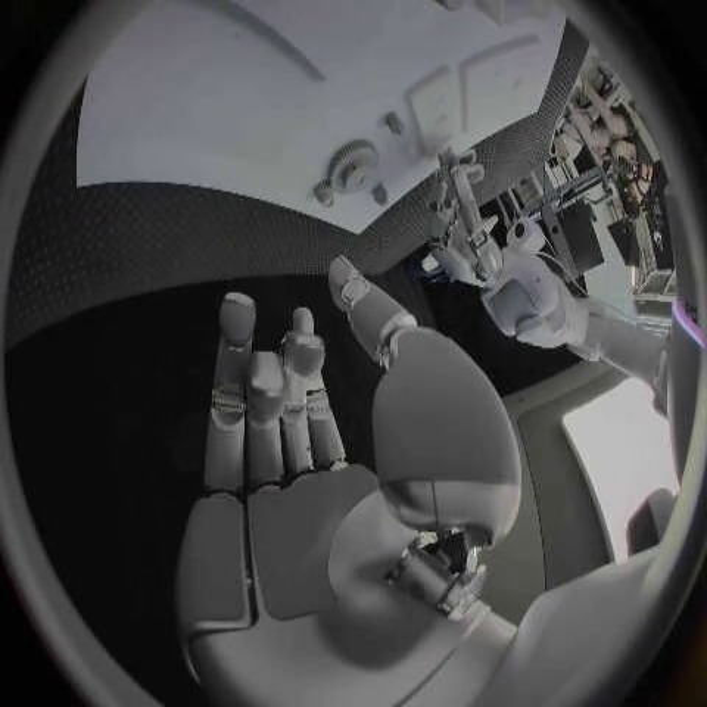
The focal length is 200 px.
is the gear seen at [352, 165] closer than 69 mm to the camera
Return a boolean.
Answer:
false
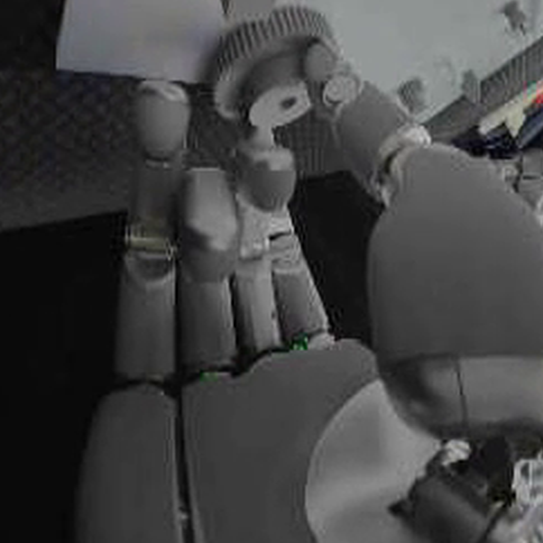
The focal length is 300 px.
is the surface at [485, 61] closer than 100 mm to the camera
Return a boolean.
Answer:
false
